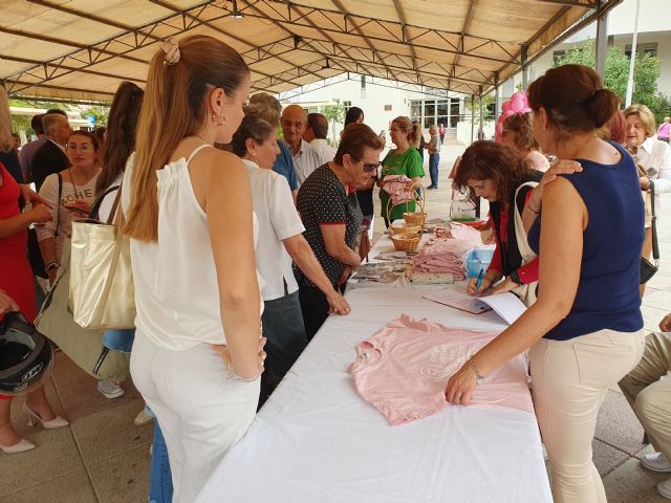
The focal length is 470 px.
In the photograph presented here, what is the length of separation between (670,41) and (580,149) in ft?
98.5

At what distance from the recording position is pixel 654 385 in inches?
70.4

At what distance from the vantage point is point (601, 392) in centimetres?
126

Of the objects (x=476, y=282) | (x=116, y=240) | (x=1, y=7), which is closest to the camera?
(x=116, y=240)

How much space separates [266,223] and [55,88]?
38.4 ft

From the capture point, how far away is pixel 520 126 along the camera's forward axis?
309 cm

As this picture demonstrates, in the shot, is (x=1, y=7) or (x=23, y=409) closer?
(x=23, y=409)

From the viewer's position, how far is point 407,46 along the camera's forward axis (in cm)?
1161

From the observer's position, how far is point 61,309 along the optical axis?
5.46ft

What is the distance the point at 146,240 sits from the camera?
102cm

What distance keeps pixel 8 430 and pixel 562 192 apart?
2.66 metres

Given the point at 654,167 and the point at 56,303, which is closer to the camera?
the point at 56,303

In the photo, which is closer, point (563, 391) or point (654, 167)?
point (563, 391)

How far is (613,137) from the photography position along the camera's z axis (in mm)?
3182

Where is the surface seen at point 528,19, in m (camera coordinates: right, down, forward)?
(2.58, -3.10, 6.28)

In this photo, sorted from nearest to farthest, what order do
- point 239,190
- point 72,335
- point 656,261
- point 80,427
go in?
1. point 239,190
2. point 72,335
3. point 80,427
4. point 656,261

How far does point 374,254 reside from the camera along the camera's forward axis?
2.85 m

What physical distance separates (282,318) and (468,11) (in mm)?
6649

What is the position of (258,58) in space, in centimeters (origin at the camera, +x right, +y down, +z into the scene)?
(-230, -577, 1403)

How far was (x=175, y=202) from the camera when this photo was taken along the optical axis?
36.9 inches

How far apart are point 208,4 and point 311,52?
6.92 m

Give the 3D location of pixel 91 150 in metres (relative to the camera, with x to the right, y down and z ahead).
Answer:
(-1.40, -0.58, 2.70)

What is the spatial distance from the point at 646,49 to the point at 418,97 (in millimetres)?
14964
